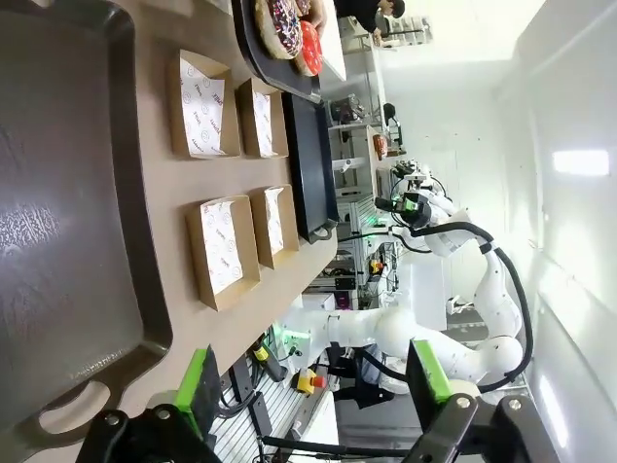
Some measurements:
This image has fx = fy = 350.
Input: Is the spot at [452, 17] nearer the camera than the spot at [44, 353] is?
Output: no
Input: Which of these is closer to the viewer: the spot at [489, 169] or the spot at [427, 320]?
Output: the spot at [427, 320]
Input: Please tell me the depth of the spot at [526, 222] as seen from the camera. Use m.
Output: about 3.96 m
